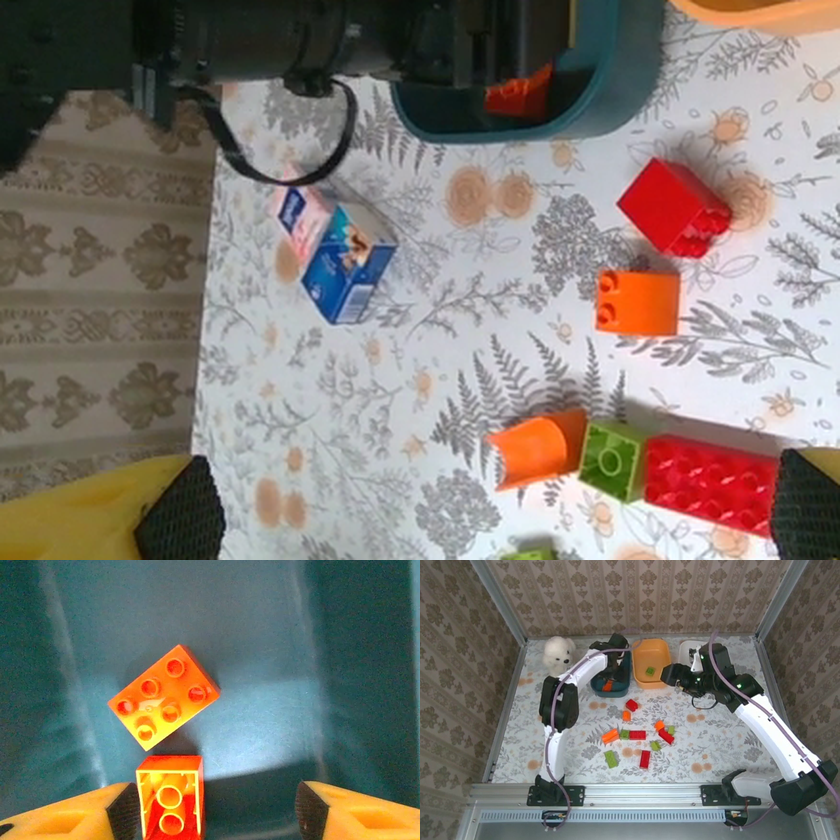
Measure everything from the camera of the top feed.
1. Judging by the image, how wide do you think the loose bricks @ (677, 208) is? Say it as you would aloud.
fifty millimetres
